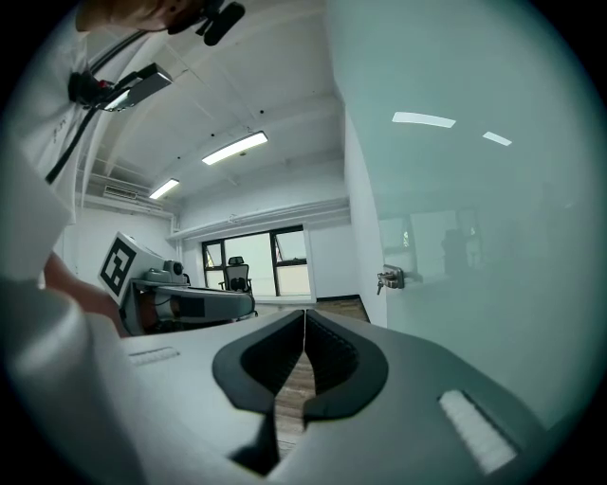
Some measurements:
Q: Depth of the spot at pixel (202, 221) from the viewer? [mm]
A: 2847 mm
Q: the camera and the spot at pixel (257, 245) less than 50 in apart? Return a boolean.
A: false
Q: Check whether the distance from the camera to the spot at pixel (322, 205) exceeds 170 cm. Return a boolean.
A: true
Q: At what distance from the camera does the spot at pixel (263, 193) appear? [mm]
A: 2541 mm
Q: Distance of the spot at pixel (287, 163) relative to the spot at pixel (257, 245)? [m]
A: 1.721 m
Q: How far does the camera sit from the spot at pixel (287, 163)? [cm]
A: 247.1 cm
